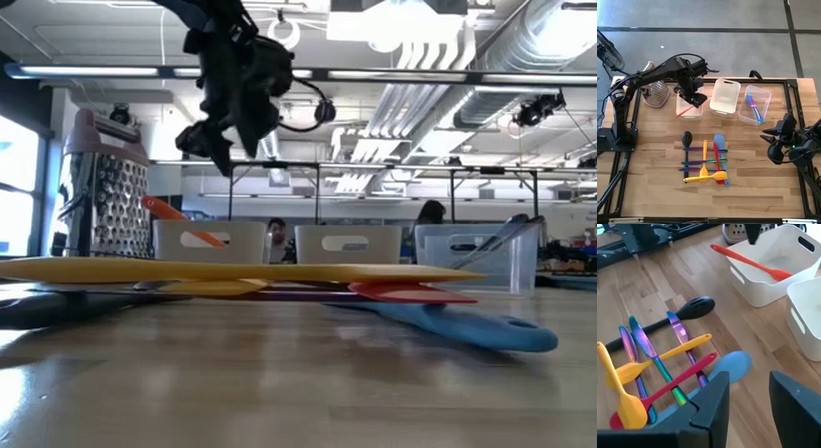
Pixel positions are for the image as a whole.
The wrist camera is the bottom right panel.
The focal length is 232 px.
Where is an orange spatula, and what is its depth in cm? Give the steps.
Location: (749, 260)
Endpoints: (712, 249), (786, 278)
Size in the image = √((786 - 712)² + (278 - 249)²) = 79 px
Real size ≈ 17.3 cm
Depth = focal length × real size / size in the image = 232 × 17.3 / 79 = 50.8 cm
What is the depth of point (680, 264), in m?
0.63
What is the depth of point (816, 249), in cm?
51.7
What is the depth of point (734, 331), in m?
0.48
